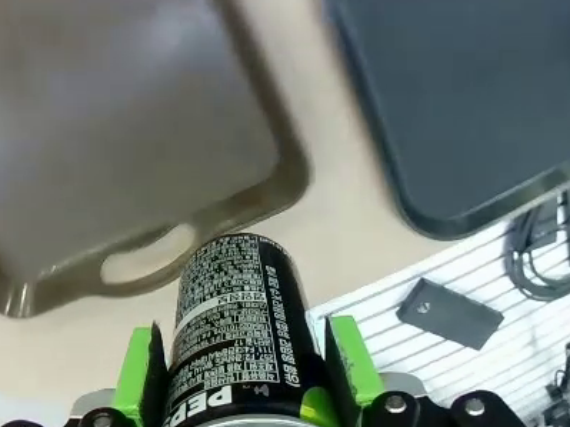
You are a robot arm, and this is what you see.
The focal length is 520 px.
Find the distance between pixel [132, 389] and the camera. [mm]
134

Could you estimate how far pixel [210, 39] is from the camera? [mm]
339

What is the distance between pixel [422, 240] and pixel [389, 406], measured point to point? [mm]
323

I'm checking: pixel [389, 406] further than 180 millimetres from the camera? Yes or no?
No

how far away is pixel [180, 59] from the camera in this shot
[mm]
342

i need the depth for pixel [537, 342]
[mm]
714

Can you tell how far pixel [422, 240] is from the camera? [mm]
432

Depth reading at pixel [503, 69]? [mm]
376

